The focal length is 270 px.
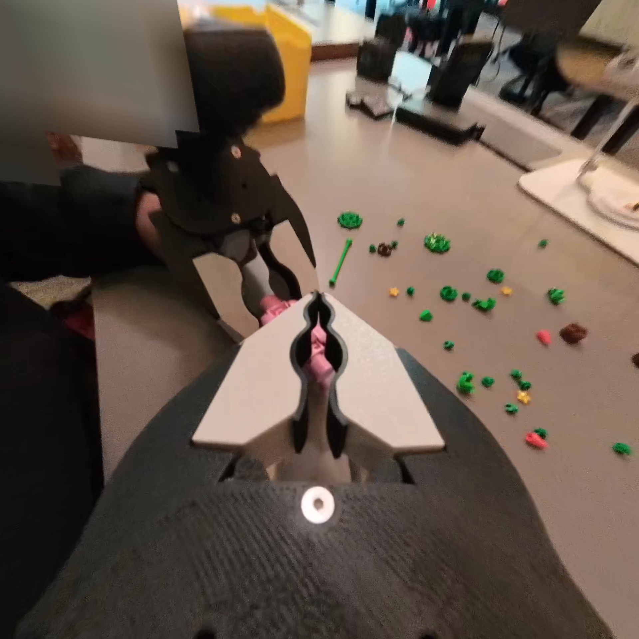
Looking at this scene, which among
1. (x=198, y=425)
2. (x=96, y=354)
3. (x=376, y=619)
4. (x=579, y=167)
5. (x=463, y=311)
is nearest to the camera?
(x=376, y=619)

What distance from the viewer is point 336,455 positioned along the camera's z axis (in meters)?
0.08

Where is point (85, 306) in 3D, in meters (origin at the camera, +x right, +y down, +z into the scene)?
(-0.268, -0.015, 0.308)

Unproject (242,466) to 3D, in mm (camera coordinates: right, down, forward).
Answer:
(-17, 32, 59)

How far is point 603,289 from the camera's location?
0.921 feet

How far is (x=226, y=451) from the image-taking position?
0.208 feet

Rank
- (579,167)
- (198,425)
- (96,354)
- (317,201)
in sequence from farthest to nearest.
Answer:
(579,167), (317,201), (96,354), (198,425)

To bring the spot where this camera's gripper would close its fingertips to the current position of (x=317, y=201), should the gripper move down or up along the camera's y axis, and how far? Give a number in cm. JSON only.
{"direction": "up", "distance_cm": 13.6}

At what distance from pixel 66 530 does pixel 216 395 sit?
15.7 cm

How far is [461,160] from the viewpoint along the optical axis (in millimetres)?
413

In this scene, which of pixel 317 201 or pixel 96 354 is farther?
pixel 317 201

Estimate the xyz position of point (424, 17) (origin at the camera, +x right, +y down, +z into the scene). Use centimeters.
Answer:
(77.5, -222.1, 197.1)

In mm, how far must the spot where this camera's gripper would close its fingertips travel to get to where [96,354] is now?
198

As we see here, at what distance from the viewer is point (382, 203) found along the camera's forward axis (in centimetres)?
34.6

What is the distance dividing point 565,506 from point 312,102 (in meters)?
0.65

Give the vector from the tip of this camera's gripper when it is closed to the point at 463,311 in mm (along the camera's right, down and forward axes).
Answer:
(139, 7, 106)

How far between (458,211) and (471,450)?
357 mm

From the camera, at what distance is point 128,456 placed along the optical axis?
6.1 centimetres

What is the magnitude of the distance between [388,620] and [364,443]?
3.2 cm

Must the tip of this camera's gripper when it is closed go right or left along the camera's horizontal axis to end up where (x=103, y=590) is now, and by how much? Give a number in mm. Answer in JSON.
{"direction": "left", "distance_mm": 32}

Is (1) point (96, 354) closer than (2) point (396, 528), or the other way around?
(2) point (396, 528)

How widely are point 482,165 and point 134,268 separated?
491 millimetres

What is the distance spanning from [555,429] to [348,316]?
205 millimetres

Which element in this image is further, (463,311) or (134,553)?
(463,311)

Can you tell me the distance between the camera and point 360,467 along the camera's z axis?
0.07 meters

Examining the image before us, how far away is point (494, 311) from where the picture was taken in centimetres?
26.0

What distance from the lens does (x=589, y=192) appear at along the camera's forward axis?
0.37m
